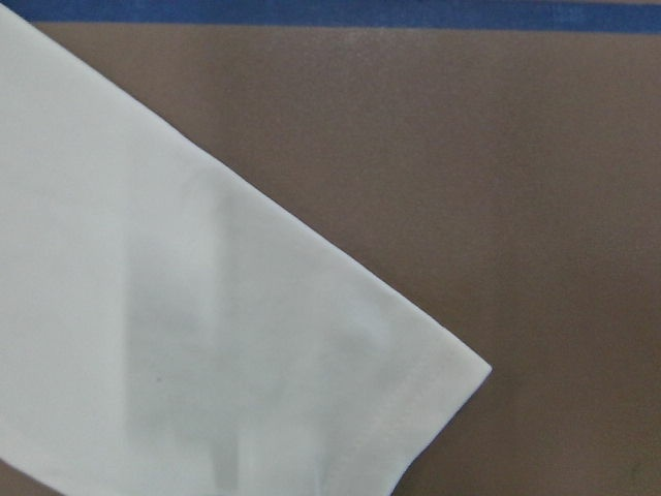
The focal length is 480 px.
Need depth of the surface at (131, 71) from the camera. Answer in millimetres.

166 mm.

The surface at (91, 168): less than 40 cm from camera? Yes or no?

yes

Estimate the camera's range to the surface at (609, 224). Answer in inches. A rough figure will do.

Approximately 6 in.

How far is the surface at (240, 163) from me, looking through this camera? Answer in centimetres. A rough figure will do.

Its depth is about 16 cm.

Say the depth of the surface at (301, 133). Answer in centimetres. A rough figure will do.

Roughly 16 cm from the viewpoint.

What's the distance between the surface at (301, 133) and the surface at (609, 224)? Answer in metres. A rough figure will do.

Straight line: 0.11 m.

